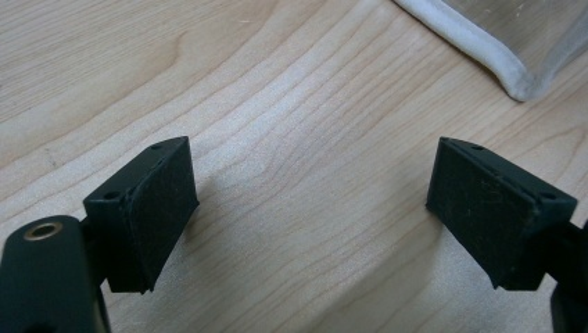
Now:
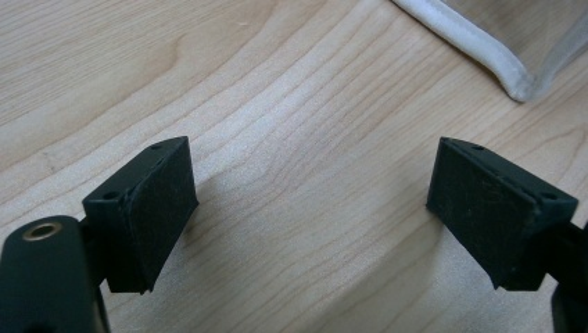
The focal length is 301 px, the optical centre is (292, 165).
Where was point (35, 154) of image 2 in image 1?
[37, 150]
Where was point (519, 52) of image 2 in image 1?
[519, 51]
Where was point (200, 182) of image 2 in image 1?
[200, 178]
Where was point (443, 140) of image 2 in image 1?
on the gripper
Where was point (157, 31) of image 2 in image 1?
[158, 28]
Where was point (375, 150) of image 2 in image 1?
[374, 147]
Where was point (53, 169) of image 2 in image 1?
[54, 165]
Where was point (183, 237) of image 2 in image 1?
[183, 235]
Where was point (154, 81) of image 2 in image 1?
[155, 78]
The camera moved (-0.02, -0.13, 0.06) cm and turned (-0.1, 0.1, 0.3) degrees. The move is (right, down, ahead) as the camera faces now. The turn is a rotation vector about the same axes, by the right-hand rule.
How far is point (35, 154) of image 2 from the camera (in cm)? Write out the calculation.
Same point in image 1: (37, 150)
Lens distortion: small
With the camera's turn undone = (37, 150) rotated by (0.1, -0.1, -0.3) degrees = (36, 151)
Parallax in y = 151 − 154 = -3 px, too small to triangulate
Estimated depth ≈ 10.8 cm
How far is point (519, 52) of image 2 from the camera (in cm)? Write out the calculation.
Same point in image 1: (519, 51)
Lens distortion: small
With the camera's turn undone = (519, 51) rotated by (0.1, -0.1, -0.3) degrees = (518, 49)
Parallax in y = 49 − 52 = -3 px, too small to triangulate
Estimated depth ≈ 13.1 cm
